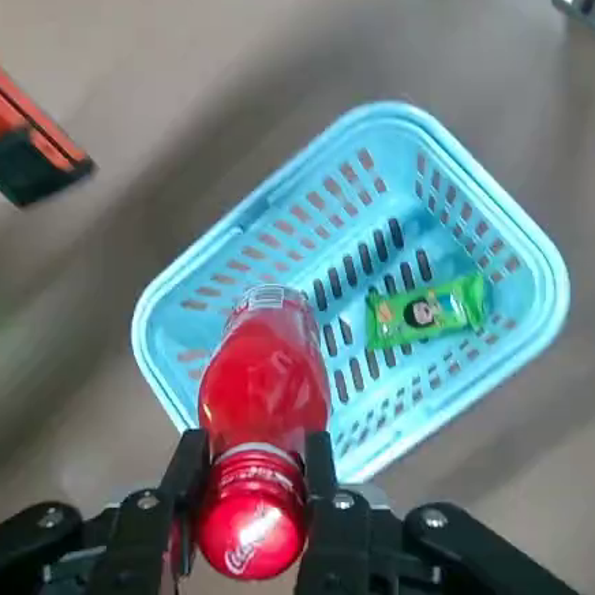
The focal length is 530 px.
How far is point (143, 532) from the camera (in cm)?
9.7
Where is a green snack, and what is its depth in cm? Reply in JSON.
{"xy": [403, 318], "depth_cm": 54.3}
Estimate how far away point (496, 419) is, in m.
0.540
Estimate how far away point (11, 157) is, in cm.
23.9
